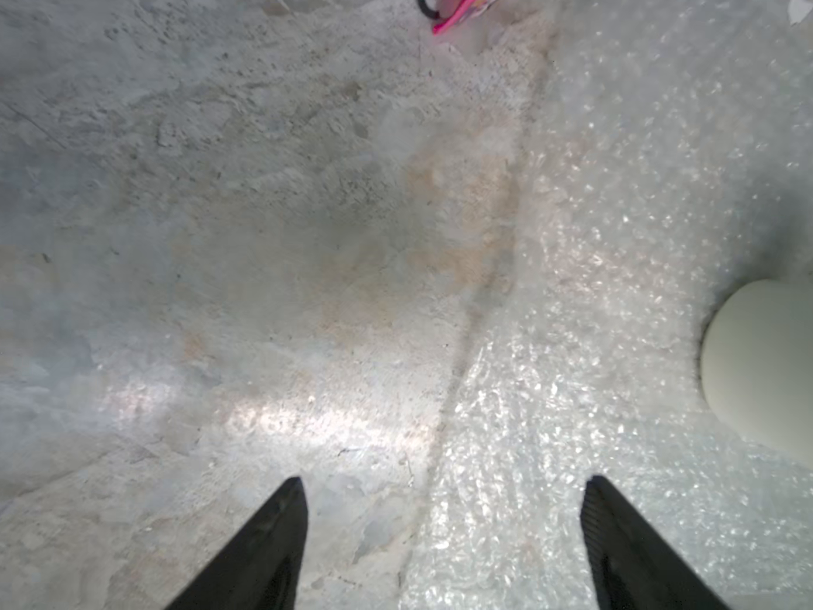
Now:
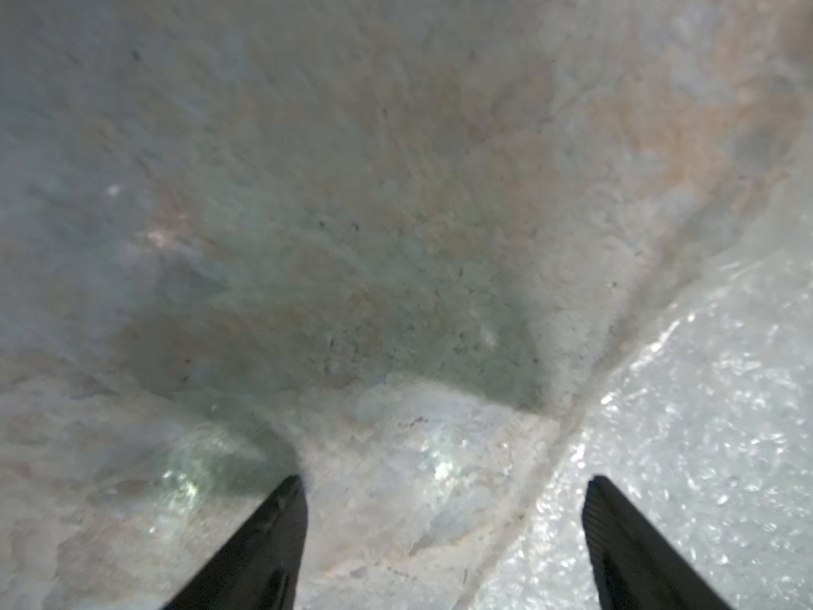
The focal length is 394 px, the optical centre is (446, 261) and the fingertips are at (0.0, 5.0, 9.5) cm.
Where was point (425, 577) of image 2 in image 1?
[368, 583]
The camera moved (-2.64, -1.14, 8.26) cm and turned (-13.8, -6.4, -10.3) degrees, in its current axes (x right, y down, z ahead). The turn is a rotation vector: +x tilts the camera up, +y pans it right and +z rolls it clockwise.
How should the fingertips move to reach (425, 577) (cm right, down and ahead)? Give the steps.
Match in image 1: (368, 583)
Lens distortion: small
Without the rotation = (368, 583) rotated by (13.8, 6.4, 10.3) degrees = (381, 433)
Disparity in y = 433 − 577 = -144 px
Pixels from centre = 433 − 261 = 172 px
Depth = (focal length × move down − pixels from centre × move ahead) ÷ disparity = (394 × (-1.14) − 172 × 8.26) ÷ (-144) = (-449.16 − 1420.72) ÷ (-144) = -1869.88 ÷ (-144) = 13.0 cm
Right of the camera ≈ -0.7 cm
Down from the camera ≈ 9.8 cm
Offset = (right, down, depth) − fingertips = (-0.7, 9.8, 13.0) − (0.0, 5.0, 9.5) = (-0.7, 4.8, 3.5) cm
Between the fingers? no
